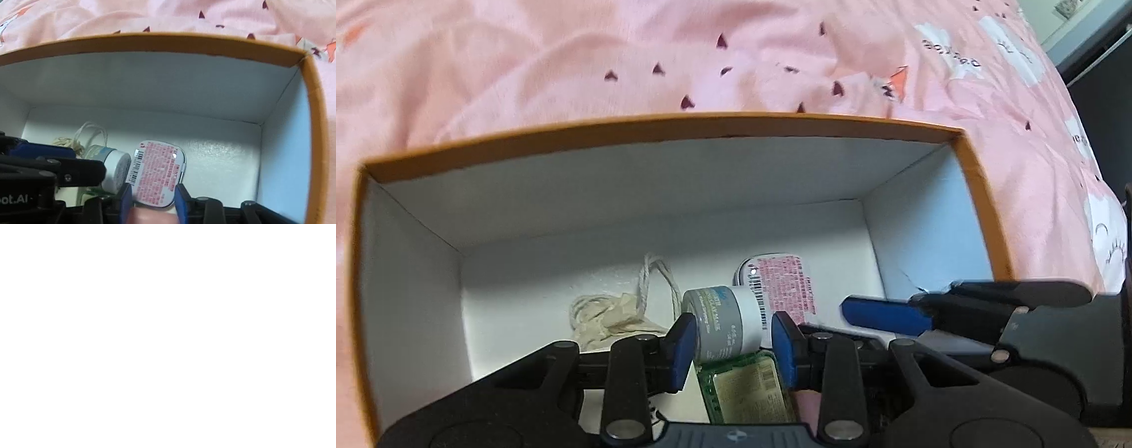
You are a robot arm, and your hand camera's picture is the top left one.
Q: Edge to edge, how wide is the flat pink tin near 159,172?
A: Approx. 4.4 centimeters
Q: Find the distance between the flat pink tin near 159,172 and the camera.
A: Approx. 17.1 centimeters
